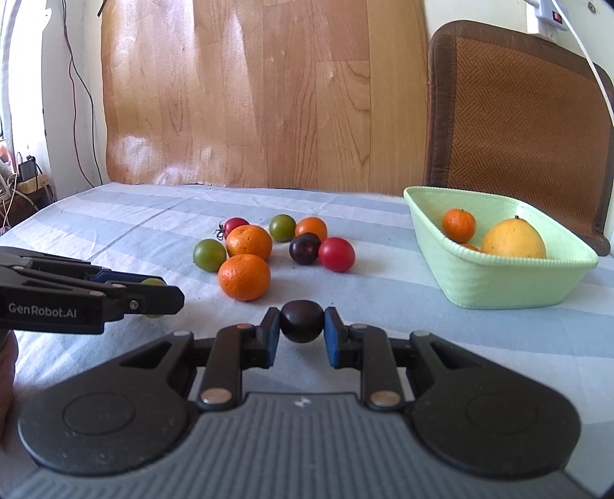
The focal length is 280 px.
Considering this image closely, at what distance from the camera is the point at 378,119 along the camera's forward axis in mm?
406

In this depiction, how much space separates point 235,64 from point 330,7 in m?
0.200

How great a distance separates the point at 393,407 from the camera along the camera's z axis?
0.170 ft

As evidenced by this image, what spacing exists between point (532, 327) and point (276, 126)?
0.463m

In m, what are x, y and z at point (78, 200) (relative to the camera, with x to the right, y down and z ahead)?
(-0.497, -0.103, 0.495)

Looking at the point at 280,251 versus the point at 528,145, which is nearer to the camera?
the point at 280,251

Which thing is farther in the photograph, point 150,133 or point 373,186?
point 150,133

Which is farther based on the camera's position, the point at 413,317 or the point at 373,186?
the point at 373,186

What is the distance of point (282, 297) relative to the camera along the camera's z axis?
212mm

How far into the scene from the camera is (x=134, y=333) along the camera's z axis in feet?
0.570

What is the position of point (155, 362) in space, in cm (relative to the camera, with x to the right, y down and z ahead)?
(-4.5, 3.6, 7.6)

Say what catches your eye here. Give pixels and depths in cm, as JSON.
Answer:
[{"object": "dark plum", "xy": [301, 321], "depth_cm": 13.4}, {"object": "green basket", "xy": [499, 284], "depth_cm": 16.3}]

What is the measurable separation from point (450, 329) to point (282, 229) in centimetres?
18.3

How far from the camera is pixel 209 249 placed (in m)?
0.237

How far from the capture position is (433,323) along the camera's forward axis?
17.9 cm

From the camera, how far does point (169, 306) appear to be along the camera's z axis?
159 millimetres

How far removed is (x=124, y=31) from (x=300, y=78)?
19.62 inches

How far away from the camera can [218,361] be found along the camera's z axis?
71 millimetres
